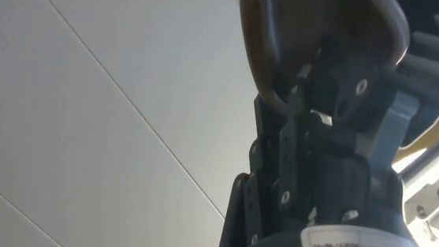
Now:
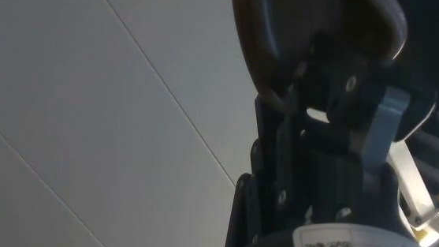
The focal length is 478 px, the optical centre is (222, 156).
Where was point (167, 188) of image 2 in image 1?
[107, 167]
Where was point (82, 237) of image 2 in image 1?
[19, 224]
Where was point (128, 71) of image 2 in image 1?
[53, 46]
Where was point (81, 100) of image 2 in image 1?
[4, 80]
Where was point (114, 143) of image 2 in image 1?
[45, 124]
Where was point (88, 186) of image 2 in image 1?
[21, 171]
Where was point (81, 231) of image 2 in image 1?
[18, 219]
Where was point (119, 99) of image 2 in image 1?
[46, 76]
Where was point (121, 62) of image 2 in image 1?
[45, 37]
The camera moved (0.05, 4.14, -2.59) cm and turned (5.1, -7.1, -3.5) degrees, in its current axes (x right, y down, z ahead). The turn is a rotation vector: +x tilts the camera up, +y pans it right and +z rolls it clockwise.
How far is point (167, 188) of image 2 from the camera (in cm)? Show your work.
In image 1: (107, 167)
Lens distortion: small
With the camera's turn undone = (107, 167) rotated by (-5.1, 7.1, 3.5) degrees = (166, 204)
Disparity in y = 204 − 188 = 16 px
Pixels from centre = 204 − 156 = 48 px
Depth = (focal length × move down − pixels from centre × move ahead) ÷ disparity = (478 × 4.14 − 48 × (-2.59)) ÷ 16 = (1978.92 − (-124.32)) ÷ 16 = 2103.24 ÷ 16 = 131.5 cm
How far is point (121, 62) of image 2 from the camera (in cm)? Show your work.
In image 1: (45, 37)
Lens distortion: small
With the camera's turn undone = (45, 37) rotated by (-5.1, 7.1, 3.5) degrees = (118, 77)
Disparity in y = 77 − 62 = 15 px
Pixels from centre = 77 − 156 = -79 px
Depth = (focal length × move down − pixels from centre × move ahead) ÷ disparity = (478 × 4.14 − (-79) × (-2.59)) ÷ 15 = (1978.92 − 204.61) ÷ 15 = 1774.31 ÷ 15 = 118.3 cm
